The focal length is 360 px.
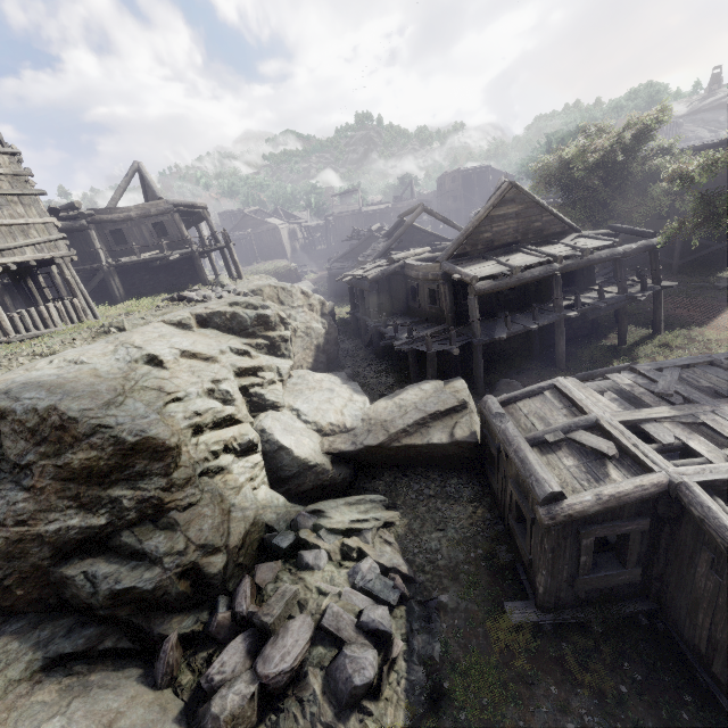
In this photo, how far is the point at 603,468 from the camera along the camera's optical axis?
772 centimetres

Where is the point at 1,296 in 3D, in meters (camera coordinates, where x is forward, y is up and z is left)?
(18.34, 3.41, 18.26)

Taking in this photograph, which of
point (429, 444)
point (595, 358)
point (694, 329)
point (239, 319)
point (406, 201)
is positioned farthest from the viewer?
point (406, 201)

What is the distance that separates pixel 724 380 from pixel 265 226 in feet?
193

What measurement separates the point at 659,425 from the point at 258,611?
977cm

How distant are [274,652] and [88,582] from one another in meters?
4.16

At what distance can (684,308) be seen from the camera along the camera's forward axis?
2269 centimetres

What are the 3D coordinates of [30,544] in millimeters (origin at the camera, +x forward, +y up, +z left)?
(7230, -3581, 6632)

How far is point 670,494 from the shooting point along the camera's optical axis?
674 centimetres

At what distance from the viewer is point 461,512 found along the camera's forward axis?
430 inches

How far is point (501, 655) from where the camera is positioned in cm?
745

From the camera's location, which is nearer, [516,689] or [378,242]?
[516,689]

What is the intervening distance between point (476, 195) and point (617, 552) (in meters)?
60.4

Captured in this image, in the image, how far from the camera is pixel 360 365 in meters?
22.0

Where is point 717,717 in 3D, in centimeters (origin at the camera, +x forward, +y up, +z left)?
(609, -591, -591)

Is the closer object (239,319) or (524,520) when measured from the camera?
(524,520)

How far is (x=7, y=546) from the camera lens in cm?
710

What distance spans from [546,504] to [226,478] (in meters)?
8.11

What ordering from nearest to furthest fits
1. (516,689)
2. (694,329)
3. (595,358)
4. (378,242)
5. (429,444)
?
(516,689) → (429,444) → (595,358) → (694,329) → (378,242)

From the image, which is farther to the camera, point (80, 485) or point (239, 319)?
point (239, 319)

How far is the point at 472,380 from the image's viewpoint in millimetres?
17969

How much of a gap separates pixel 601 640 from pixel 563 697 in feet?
4.31

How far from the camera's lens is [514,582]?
8758 mm
